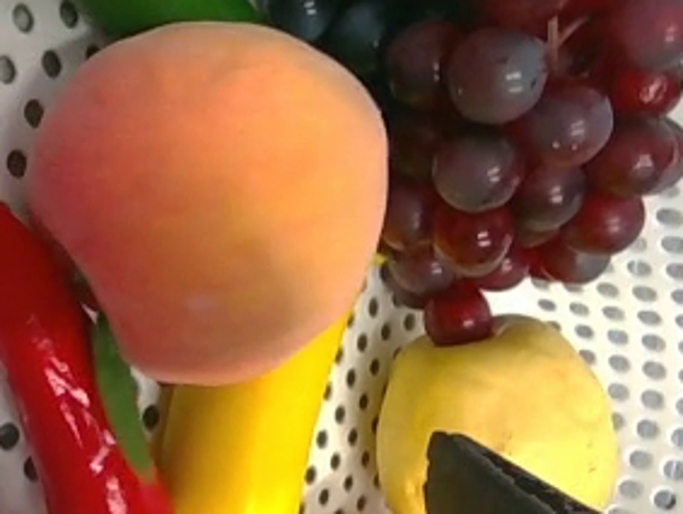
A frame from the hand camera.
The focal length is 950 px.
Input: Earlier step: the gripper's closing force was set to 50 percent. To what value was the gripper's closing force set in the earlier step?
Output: The gripper's closing force was set to 50 percent.
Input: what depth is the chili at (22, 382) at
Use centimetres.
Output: around 18.3cm
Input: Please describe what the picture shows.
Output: The picture shows a peach-like fruit, a bunch of dark red grapes, a shiny red pepper-like item and yellow produce on a white perforated surface, with a dark object at the lower edge.
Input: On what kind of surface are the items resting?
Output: The items are resting on a white surface perforated with many small holes.
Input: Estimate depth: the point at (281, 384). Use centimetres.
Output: around 22.7cm
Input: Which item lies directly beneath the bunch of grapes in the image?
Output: A rounded yellow fruit lies directly beneath the bunch of grapes.
